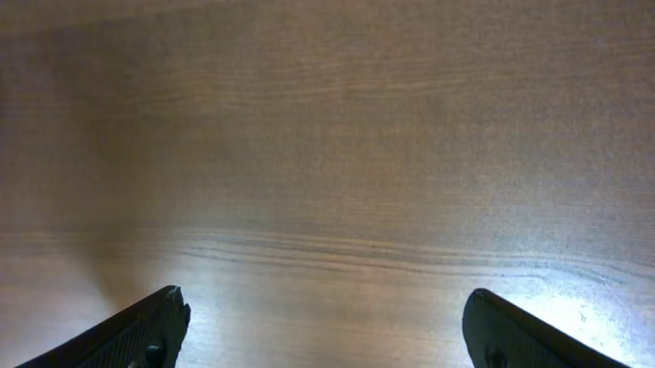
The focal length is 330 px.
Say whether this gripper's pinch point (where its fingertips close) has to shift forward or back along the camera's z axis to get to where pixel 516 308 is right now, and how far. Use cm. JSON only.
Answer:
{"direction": "back", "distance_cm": 1.7}

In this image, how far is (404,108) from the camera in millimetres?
308

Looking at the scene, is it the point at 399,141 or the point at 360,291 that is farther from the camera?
the point at 360,291

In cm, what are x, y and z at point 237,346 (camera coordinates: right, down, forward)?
(-10.2, 19.2, 38.9)

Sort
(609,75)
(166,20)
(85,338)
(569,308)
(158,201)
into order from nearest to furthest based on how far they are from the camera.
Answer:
(85,338), (609,75), (569,308), (166,20), (158,201)

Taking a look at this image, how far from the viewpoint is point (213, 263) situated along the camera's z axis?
0.378 metres

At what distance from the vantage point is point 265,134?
34.2 cm

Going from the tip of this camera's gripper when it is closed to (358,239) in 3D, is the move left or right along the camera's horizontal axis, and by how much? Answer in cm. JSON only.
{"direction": "right", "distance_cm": 3.5}

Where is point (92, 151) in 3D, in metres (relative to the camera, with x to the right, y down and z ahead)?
(-0.277, -0.037, 0.393)

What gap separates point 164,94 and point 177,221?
0.467 ft

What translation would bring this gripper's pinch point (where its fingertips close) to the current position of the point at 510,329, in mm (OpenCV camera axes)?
(41, -3, -22)

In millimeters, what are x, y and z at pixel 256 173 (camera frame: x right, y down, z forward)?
(-72, -10, 351)

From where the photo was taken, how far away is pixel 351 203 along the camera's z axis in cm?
33.2

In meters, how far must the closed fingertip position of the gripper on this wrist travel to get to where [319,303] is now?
0.278

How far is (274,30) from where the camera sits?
32.4 centimetres

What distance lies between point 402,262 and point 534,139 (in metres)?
0.163

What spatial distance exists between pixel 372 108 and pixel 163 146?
0.234 metres

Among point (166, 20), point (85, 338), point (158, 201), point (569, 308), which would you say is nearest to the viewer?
point (85, 338)

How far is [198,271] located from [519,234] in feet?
1.116

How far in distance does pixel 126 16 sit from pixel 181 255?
27.1 cm

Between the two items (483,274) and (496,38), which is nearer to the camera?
(496,38)

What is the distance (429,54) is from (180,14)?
0.839 ft

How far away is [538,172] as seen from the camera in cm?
29.0

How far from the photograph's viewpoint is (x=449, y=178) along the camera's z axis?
0.308m

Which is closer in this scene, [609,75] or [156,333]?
[156,333]

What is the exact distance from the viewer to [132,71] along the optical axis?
0.365 m

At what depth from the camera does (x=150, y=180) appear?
381 millimetres
